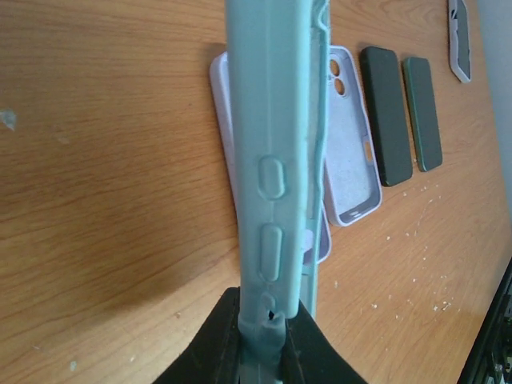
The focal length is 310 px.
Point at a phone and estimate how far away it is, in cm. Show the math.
Position in the image: (379, 62)
Endpoints: (377, 47), (396, 184)
Size in the image = sqrt((396 - 377)**2 + (184 - 47)**2) = 138 px
Real size ~ 14.8 cm
Distance from the camera = focal length * real size / size in the image = 310 * 14.8 / 138 = 33.2 cm
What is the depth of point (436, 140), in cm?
42.8
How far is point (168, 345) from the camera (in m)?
0.164
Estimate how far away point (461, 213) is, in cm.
50.2
